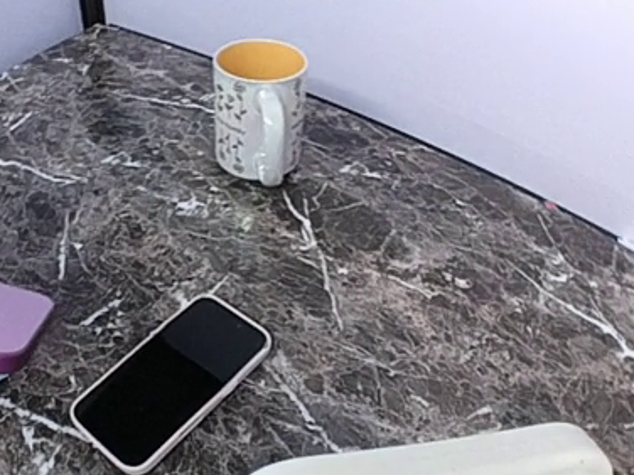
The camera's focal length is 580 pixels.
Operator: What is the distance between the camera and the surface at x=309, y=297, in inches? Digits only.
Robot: 18.9
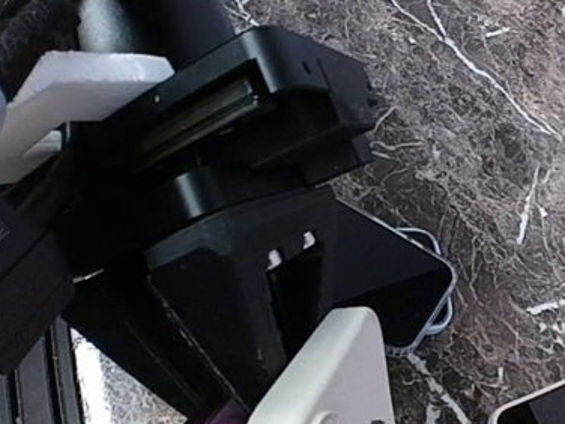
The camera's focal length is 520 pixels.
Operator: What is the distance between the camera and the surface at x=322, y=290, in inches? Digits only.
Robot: 5.4
